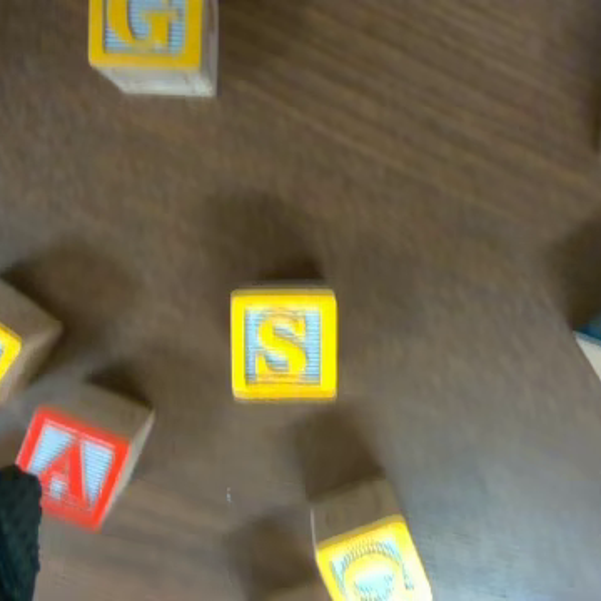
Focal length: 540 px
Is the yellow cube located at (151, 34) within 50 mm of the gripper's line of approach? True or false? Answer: False.
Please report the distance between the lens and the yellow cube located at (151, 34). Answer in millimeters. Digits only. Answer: 147
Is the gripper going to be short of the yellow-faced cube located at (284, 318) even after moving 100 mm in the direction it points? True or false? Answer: False.
